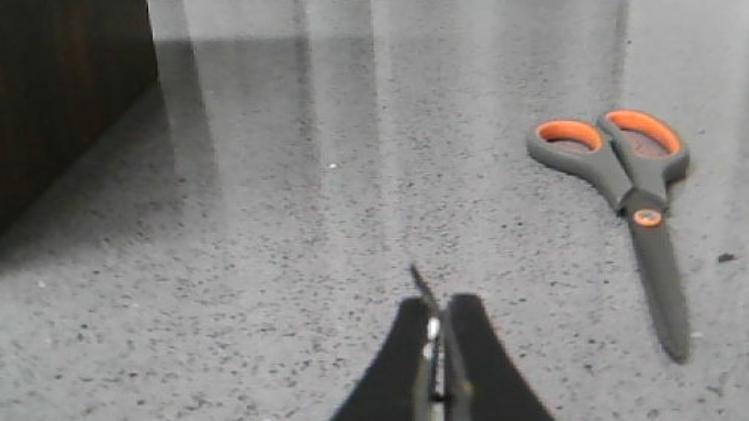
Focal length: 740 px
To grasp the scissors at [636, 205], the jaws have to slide right.
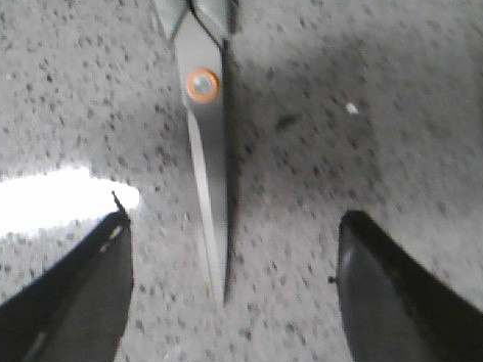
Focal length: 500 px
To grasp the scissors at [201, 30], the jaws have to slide left.
